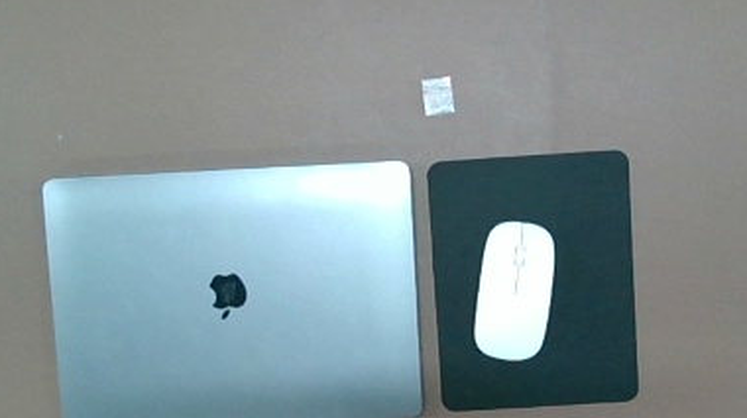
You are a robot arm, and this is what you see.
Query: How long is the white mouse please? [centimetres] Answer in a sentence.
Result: Measured end to end, the white mouse is approximately 11.5 cm.
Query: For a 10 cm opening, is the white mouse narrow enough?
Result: Yes
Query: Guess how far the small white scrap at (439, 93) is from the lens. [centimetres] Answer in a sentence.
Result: The z-distance from the camera to the small white scrap at (439, 93) is 61.5 cm.
